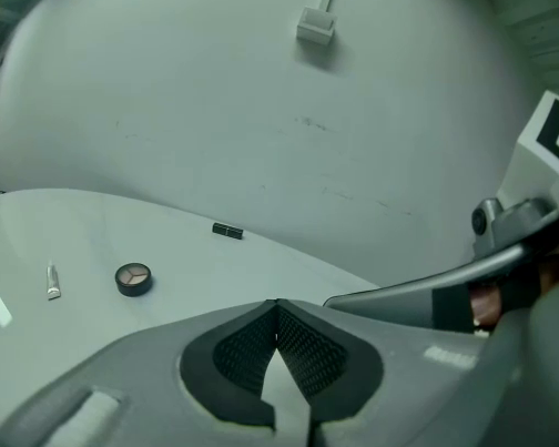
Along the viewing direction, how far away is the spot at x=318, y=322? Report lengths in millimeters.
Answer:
76
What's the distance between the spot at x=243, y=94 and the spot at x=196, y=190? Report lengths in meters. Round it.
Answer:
0.28
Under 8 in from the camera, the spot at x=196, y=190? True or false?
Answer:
false
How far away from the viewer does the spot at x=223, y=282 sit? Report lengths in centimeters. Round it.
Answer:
26
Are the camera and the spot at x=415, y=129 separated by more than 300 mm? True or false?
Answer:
true
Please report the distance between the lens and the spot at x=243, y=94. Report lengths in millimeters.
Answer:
351
